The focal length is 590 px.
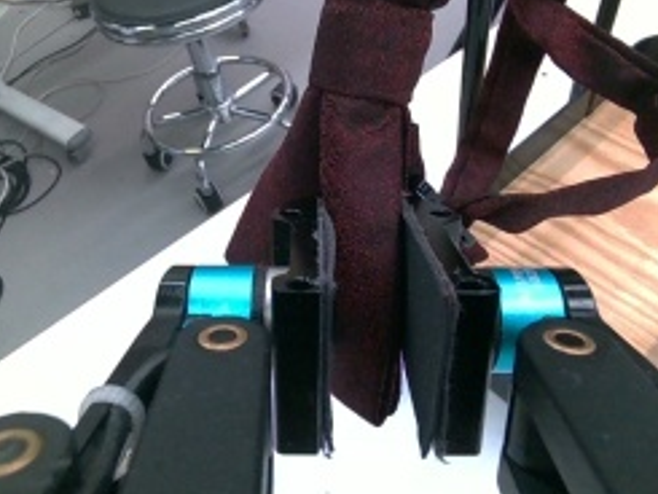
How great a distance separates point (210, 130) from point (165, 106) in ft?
0.920

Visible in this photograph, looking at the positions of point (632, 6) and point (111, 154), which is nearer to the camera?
point (632, 6)

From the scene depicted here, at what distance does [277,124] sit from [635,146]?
3.665 ft

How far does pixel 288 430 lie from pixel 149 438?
0.031m

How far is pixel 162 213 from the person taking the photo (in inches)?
49.11

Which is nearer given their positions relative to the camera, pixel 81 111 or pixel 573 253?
pixel 573 253

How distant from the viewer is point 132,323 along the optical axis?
0.285m

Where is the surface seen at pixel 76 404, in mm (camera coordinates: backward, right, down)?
(-259, -113, 70)

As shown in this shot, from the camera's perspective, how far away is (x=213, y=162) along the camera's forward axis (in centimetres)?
131.1

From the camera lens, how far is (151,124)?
1.254 meters

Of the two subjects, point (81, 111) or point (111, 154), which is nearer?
point (111, 154)

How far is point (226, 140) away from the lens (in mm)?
1312

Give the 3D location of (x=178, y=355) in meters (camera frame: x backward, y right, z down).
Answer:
(-0.067, -0.017, 0.012)

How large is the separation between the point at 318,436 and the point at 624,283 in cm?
19.2

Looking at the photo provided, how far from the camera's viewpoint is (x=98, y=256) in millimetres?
1201

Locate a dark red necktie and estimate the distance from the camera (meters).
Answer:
(361, 167), 0.092 meters

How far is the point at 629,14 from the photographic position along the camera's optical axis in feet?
1.168

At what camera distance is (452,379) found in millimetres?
80
